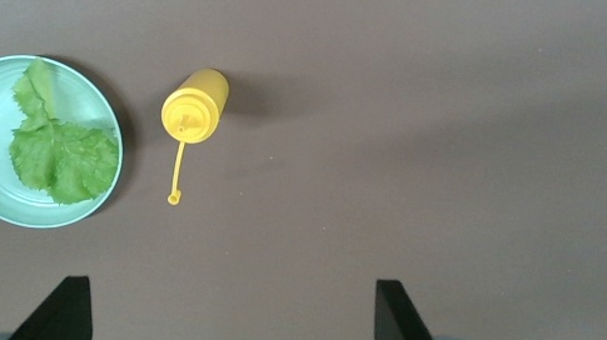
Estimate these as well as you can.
Seen from the camera, does reaching the yellow squeeze bottle at 193,109 from its left put the hand between the lettuce leaf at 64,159 and the yellow squeeze bottle at 193,109?

Yes.

Would the lettuce leaf be on the right or left hand side of a person facing the camera head-on?

Right.

Turn this picture through a full turn: is the yellow squeeze bottle at 193,109 then on the left or right of it?

Left.

